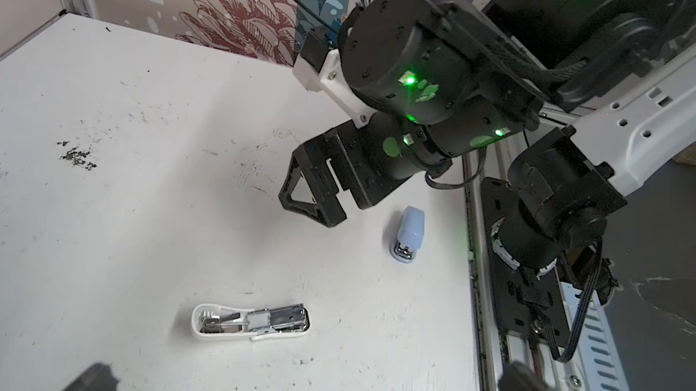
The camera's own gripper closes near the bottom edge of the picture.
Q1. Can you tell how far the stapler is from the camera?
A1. Roughly 35.5 cm

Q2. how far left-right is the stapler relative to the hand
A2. Left by 4.5 cm

